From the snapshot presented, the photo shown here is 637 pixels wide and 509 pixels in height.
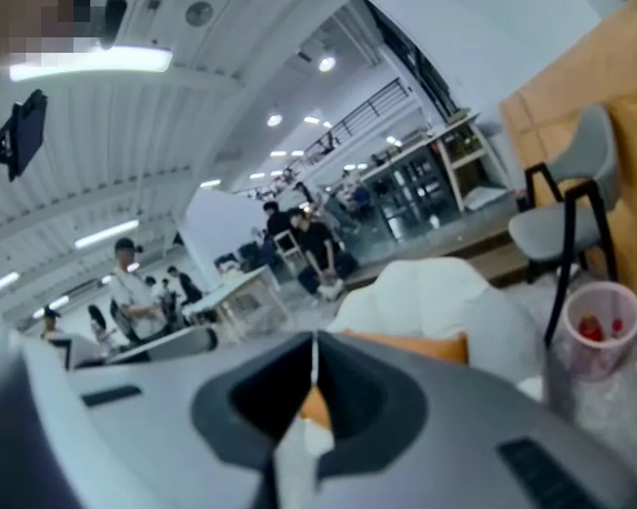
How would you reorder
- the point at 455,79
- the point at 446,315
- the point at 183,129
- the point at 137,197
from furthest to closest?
the point at 137,197 → the point at 183,129 → the point at 455,79 → the point at 446,315

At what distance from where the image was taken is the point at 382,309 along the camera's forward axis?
0.762 meters

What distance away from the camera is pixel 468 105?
60.39 inches

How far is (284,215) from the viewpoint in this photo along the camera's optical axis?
2.749 m

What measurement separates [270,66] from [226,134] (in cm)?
116.8

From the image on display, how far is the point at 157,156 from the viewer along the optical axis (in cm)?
209.5

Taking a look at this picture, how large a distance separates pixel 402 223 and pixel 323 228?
3.451ft

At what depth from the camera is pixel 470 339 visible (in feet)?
1.394

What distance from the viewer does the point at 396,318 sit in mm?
699

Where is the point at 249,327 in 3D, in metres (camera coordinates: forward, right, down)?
(2.804, -1.048, 1.142)

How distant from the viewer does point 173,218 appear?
3985mm

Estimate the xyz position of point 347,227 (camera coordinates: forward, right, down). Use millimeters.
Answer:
(3767, 576, -532)

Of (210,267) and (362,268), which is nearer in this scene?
(362,268)

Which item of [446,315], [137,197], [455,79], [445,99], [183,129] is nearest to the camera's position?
[446,315]

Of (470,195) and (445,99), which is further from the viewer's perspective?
(445,99)

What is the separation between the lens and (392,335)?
28.40 inches

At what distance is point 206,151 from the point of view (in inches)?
96.61

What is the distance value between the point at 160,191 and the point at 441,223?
4449 mm

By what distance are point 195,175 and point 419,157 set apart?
3448mm

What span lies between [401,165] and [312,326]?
6.243ft

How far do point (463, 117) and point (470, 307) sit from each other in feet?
5.685

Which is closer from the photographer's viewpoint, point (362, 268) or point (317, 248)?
point (362, 268)

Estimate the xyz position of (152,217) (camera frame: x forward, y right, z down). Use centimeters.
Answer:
(357.9, -383.3, -79.6)
